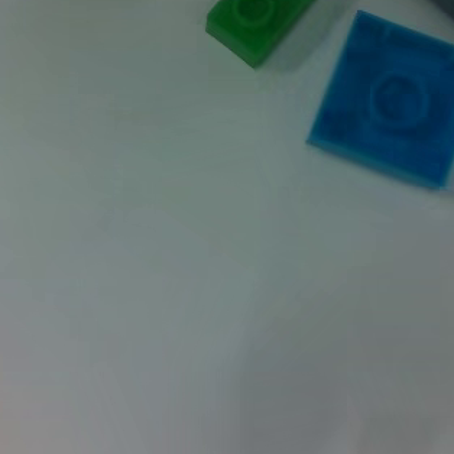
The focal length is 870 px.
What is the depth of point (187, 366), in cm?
20.0
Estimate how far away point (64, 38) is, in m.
0.21
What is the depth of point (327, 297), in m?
0.20
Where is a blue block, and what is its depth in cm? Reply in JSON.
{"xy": [404, 90], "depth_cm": 20.6}
